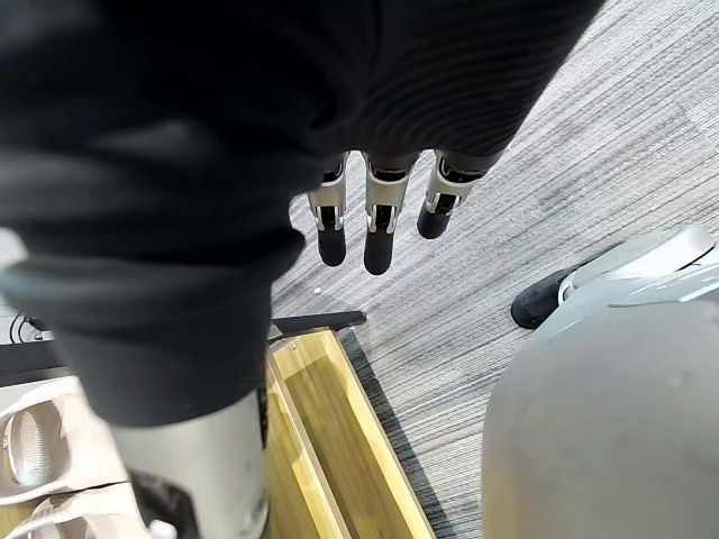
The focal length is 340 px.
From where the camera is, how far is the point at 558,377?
0.394 feet

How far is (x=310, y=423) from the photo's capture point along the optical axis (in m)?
0.557

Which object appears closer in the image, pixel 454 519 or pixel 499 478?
pixel 499 478

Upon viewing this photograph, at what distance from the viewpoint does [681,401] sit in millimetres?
84

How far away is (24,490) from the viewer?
0.285 m

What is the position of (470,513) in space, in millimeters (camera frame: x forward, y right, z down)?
(560, 201, 380)

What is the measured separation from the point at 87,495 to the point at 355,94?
12.97 inches

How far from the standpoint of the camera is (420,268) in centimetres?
59.9

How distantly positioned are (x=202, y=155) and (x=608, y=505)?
4.44 inches

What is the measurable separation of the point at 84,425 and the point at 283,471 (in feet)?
0.771

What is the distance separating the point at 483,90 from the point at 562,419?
0.322ft

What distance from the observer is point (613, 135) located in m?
0.467

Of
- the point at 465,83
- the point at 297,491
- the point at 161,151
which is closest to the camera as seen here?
the point at 161,151

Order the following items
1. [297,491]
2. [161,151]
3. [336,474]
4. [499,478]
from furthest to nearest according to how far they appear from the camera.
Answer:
1. [336,474]
2. [297,491]
3. [499,478]
4. [161,151]

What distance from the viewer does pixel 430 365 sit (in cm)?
59.1

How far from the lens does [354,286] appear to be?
66.6cm

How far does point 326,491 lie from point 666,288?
0.415 metres

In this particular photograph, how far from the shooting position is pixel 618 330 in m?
0.123

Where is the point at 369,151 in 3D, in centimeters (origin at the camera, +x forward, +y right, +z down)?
(8.5, 0.5, -3.4)

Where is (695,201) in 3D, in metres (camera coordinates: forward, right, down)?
(0.425, 0.447, -0.109)

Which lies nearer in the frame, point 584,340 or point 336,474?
point 584,340

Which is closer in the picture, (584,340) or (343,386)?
(584,340)

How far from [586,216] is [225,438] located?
22.43 inches
